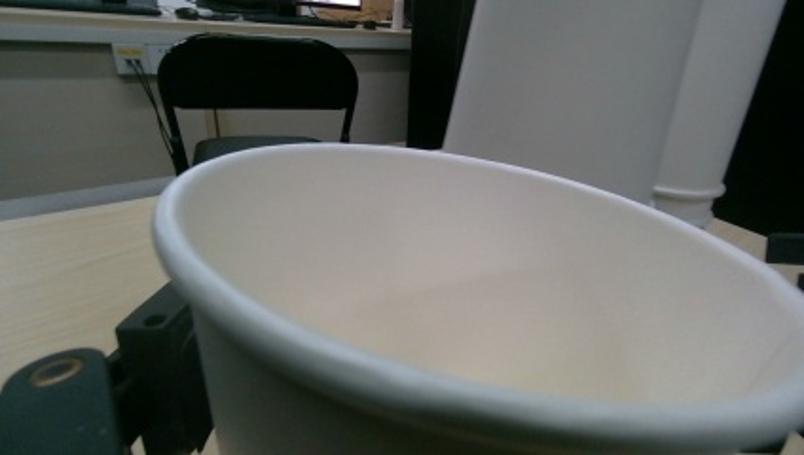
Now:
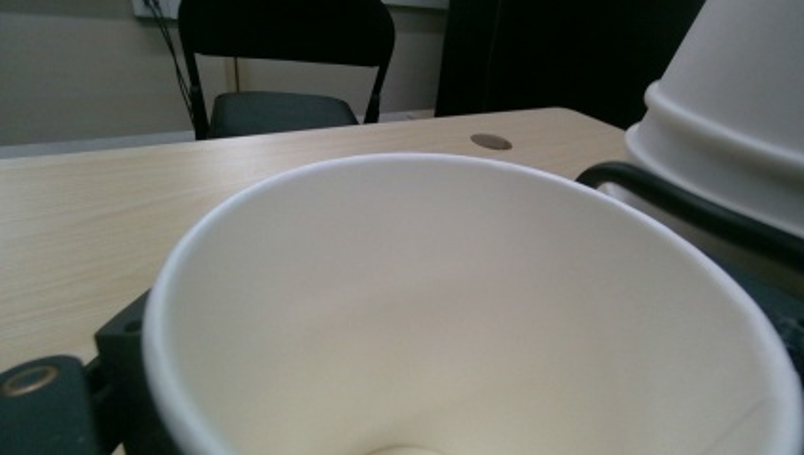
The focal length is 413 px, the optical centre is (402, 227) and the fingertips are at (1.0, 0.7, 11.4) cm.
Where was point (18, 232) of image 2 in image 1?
[21, 279]
